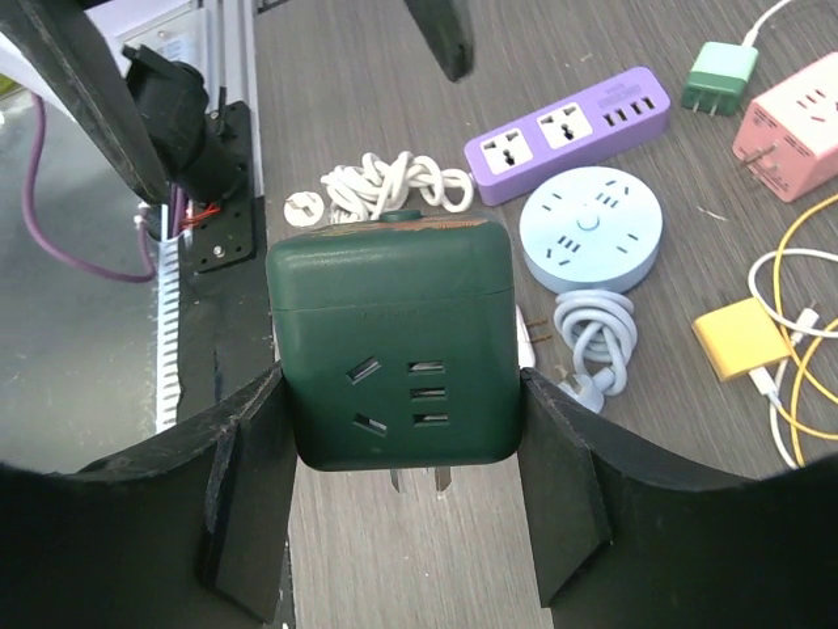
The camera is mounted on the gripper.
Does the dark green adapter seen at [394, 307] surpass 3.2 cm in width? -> Yes.
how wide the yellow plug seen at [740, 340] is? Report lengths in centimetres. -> Around 4.4 cm across.
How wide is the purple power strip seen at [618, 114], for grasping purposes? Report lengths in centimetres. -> Just about 5.5 cm.
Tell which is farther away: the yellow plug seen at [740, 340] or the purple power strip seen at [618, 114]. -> The purple power strip is further away.
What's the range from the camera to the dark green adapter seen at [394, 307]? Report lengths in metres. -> I'd say 0.113 m.
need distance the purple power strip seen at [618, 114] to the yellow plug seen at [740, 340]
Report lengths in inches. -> Looks like 7.6 in.
